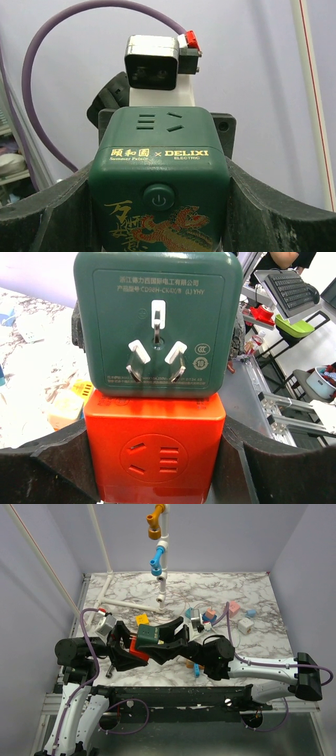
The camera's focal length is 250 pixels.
Operator: Under 40 cm from the camera, the surface at (256,26)? Reply YES or NO.
Robot: NO
Operator: depth from camera for the surface at (156,6)
I need it in centimetres. Reply in plain English.
Robot: Maybe 56.4 cm.
Operator: which of the surface at (155,158) and the surface at (2,4) does the camera see from farther away
Reply in plain English.
Robot: It's the surface at (2,4).
Operator: Tell me the distance between the dark green cube adapter at (159,186) and the surface at (28,30). I need it in centimetres. Reply in plain English.
Robot: About 62.6 cm apart.
